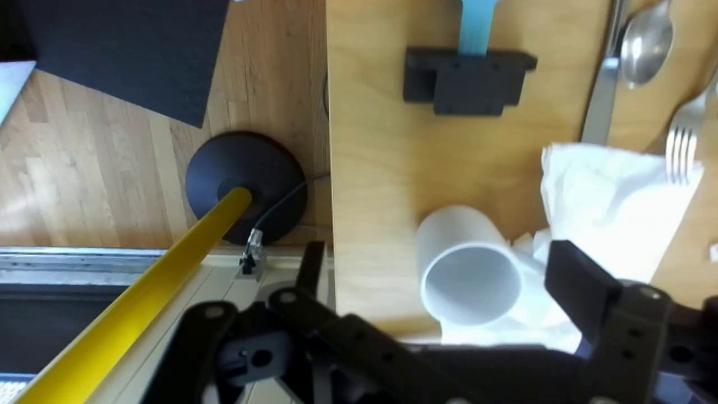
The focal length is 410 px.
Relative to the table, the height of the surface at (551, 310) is 1.0 inches.
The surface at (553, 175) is 1.1 inches above the table.
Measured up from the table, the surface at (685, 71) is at 0.0 inches.
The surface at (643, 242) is 0.8 inches above the table.
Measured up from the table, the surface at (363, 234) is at 0.0 inches.
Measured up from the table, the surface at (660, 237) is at 0.8 inches.
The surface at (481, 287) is 2.3 inches above the table.
